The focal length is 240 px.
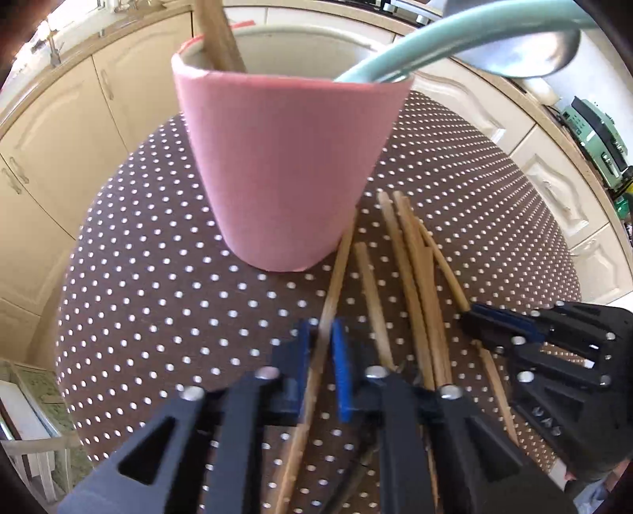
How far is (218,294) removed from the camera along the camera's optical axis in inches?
4.64

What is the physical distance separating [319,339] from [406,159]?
0.164 m

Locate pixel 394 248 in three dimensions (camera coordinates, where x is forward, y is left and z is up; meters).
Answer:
(0.152, -0.049, 0.010)

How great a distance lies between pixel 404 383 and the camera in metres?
0.070

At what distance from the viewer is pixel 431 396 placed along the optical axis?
6.6 cm

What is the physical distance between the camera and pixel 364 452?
3.89 inches

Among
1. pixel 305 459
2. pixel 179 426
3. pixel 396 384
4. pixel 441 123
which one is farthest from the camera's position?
pixel 441 123

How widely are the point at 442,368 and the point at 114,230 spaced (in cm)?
22.2

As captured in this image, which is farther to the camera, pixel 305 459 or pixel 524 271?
pixel 524 271

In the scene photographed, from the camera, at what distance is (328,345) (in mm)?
120

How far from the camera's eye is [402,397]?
0.207ft

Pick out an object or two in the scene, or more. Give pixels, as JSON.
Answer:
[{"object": "tall pink cup", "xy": [285, 158]}, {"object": "teal-handled metal ladle", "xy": [396, 50]}]

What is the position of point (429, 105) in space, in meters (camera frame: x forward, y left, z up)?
(0.259, -0.155, 0.221)

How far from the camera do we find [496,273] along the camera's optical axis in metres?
0.157

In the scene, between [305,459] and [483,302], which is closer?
[305,459]

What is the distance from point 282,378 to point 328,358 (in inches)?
1.75

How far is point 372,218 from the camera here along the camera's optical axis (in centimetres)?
16.0

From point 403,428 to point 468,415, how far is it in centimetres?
2.1
